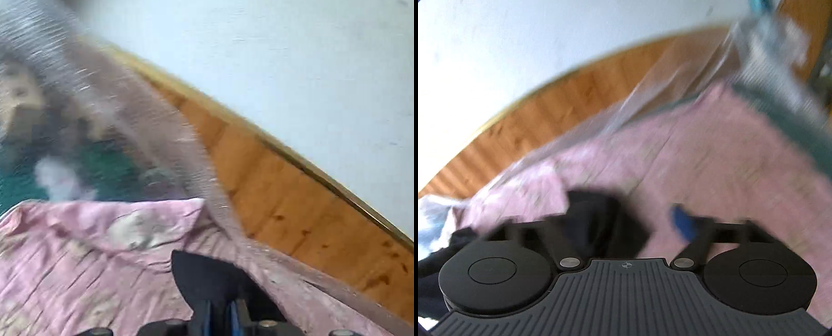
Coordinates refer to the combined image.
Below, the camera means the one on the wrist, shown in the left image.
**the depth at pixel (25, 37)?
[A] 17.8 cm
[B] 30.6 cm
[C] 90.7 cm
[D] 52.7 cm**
D

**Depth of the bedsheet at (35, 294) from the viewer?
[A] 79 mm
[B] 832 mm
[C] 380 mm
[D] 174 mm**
C

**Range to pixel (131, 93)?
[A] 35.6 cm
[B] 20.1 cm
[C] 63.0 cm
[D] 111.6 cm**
C

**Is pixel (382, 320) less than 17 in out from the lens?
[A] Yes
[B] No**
B

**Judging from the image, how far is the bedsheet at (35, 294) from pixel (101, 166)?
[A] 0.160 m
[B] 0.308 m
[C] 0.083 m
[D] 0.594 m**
B

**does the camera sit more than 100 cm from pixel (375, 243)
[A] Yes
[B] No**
B

